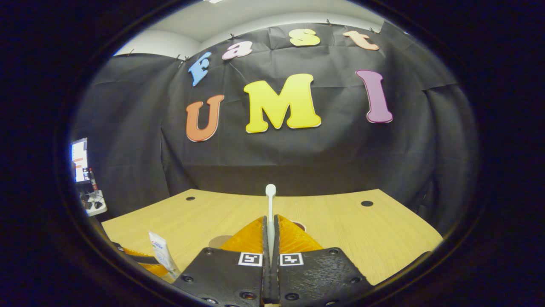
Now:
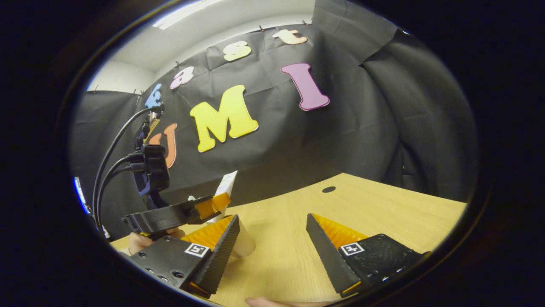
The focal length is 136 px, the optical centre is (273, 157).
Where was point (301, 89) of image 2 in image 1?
[371, 99]
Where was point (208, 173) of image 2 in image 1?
[251, 157]
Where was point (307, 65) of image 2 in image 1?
[380, 76]
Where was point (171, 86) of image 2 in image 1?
[223, 56]
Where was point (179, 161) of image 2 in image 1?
[219, 136]
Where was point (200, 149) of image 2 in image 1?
[248, 129]
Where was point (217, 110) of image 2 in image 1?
[277, 93]
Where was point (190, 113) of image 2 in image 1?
[245, 89]
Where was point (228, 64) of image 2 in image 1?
[293, 48]
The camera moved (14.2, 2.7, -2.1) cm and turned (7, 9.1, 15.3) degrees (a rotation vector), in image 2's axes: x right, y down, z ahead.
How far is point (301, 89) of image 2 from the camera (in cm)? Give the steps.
Match in image 1: (371, 99)
Lens distortion: too large to triangulate
Depth ~ 55.8 cm
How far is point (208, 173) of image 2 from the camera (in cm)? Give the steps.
Match in image 1: (251, 157)
Lens distortion: too large to triangulate
Depth ~ 63.8 cm
